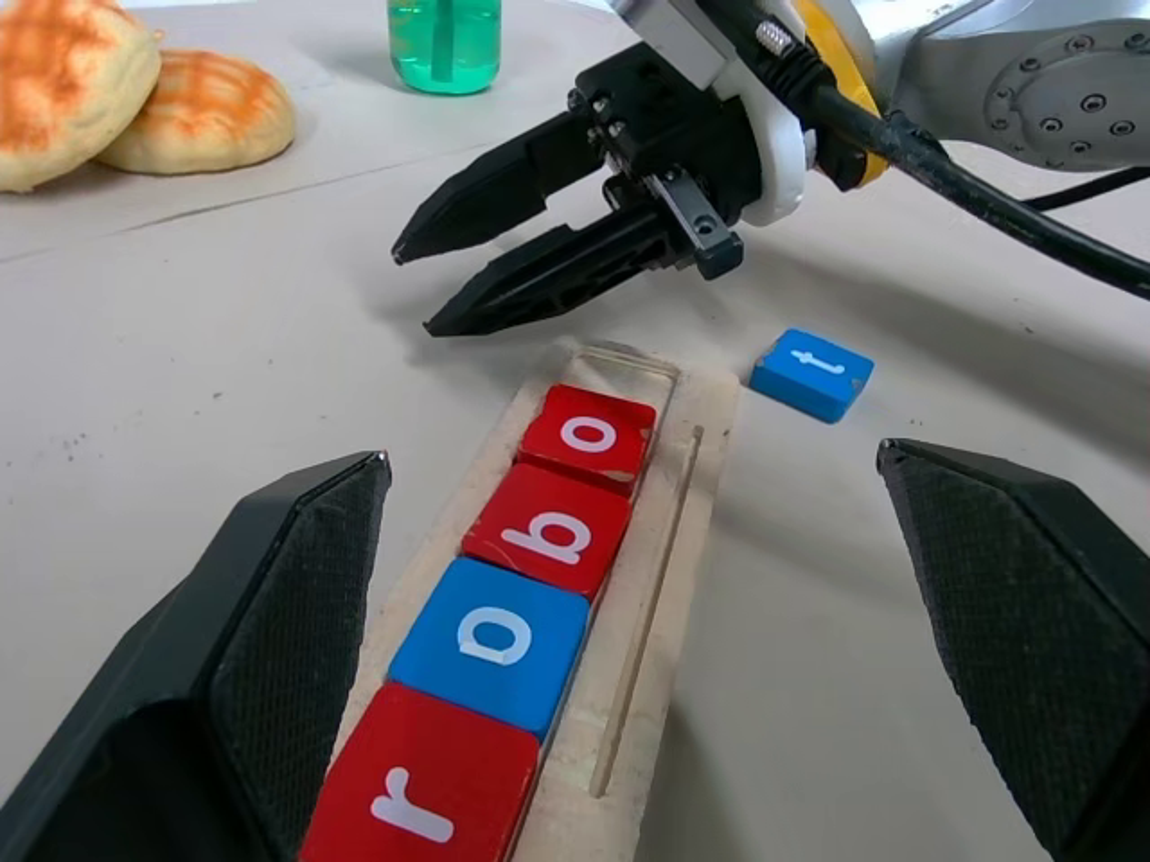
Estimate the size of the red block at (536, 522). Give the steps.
Physical size ≈ 3.2 cm
Opposite edges: (487, 504), (616, 551)
Size in pixels = √((616 - 487)² + (551 - 504)²) = 137 px
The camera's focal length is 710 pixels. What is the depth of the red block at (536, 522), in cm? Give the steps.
Distance from the camera = focal length · physical size / size in pixels = 710 · 3.2 / 137 = 16.6 cm
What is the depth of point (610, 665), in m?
0.147
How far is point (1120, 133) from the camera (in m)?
0.198
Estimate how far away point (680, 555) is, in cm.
17.1
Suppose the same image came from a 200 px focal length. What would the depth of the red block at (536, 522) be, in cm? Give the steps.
Distance from the camera = focal length · physical size / size in pixels = 200 · 3.2 / 137 = 4.7 cm
